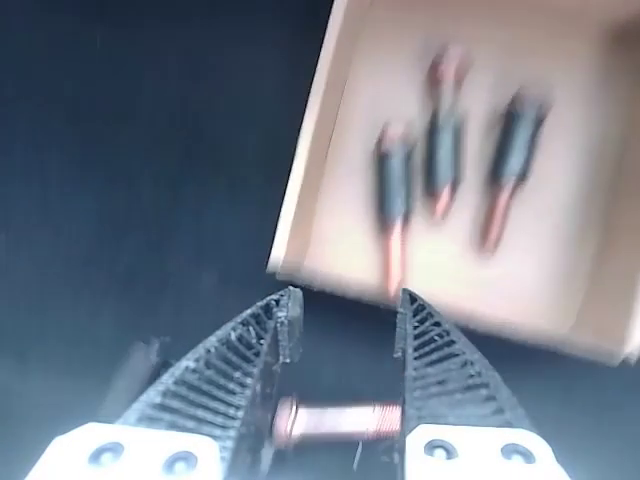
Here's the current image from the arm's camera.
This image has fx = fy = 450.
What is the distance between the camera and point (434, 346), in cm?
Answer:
10.3
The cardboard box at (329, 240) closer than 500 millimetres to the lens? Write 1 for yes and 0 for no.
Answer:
1
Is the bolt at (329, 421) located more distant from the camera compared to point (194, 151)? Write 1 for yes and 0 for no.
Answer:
0
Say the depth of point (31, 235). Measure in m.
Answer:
0.280
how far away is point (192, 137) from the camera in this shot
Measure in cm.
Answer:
27.3
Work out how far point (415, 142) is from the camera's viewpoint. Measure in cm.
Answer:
24.3
